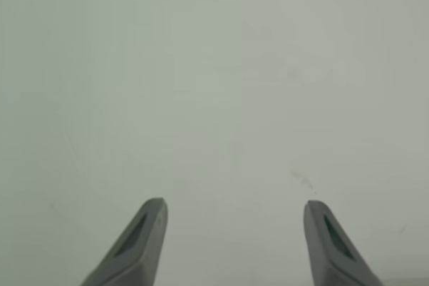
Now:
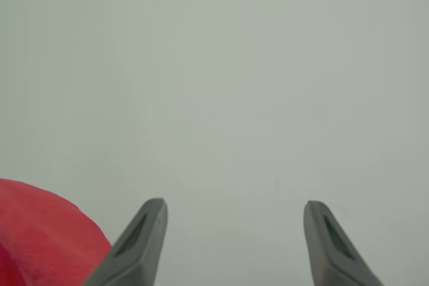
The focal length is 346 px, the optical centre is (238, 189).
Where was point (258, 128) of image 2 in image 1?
[219, 86]
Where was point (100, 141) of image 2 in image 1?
[36, 88]
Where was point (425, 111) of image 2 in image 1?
[399, 82]
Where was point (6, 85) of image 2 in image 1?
out of view
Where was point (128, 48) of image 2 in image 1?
out of view
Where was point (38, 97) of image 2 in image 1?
out of view
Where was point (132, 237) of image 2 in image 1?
on the gripper
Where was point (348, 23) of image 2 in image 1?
out of view
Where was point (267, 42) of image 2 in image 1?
out of view
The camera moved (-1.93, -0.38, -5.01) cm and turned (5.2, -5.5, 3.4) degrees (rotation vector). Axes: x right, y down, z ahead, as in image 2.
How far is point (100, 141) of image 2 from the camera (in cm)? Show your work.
Same point in image 1: (36, 88)
Lens distortion: small
With the camera's turn undone = (36, 88) rotated by (-5.2, 5.5, -3.4) degrees = (77, 136)
Disparity in x = 77 − 100 = -23 px
Pixels from centre = 77 − 238 = -161 px
Depth = (focal length × move right − pixels from centre × move ahead) ÷ disparity = (346 × (-1.93) − (-161) × (-5.01)) ÷ (-23) = (-667.78 − 806.61) ÷ (-23) = -1474.39 ÷ (-23) = 64.1 cm
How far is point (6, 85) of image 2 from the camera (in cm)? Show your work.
Same point in image 1: out of view, so can't triangulate
Depth by eye ≈ 63.5 cm
